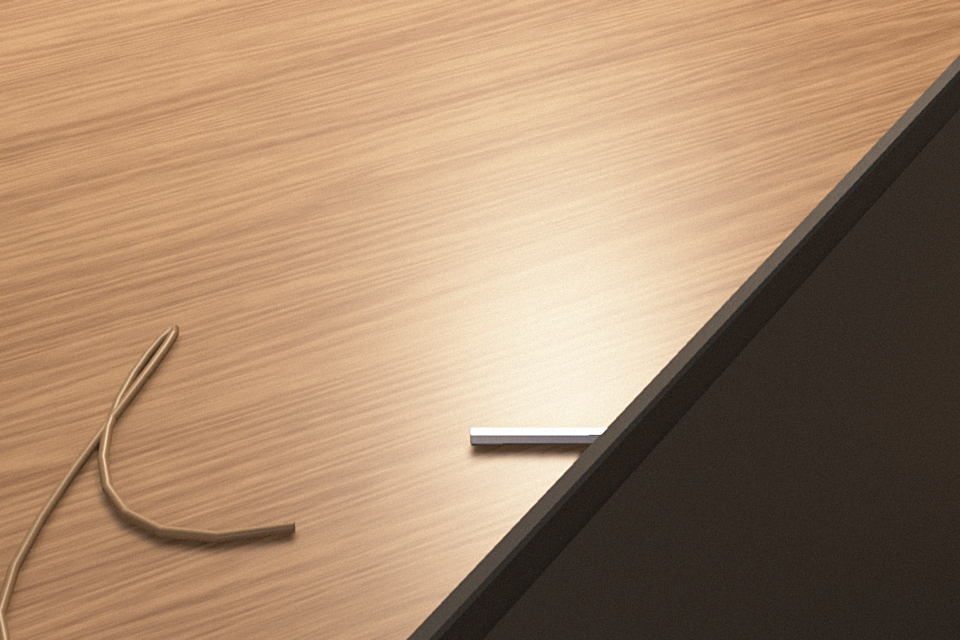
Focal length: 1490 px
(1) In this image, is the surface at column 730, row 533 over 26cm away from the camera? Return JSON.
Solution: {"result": true}
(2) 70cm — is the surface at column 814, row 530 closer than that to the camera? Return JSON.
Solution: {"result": true}
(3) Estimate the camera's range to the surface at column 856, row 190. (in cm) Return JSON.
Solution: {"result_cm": 43}
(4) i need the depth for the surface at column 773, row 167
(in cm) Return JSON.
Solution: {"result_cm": 79}
